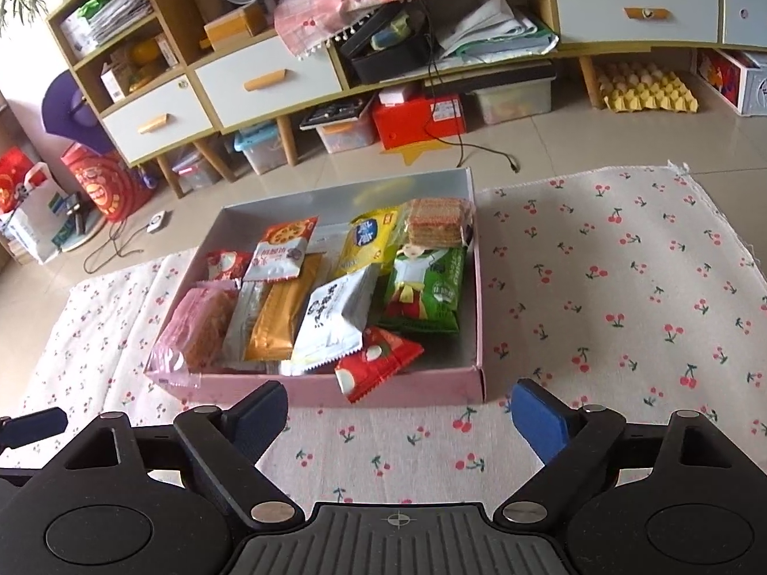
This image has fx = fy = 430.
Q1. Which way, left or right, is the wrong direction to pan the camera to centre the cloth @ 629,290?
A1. left

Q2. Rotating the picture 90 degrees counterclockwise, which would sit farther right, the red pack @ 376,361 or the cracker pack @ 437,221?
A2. the red pack

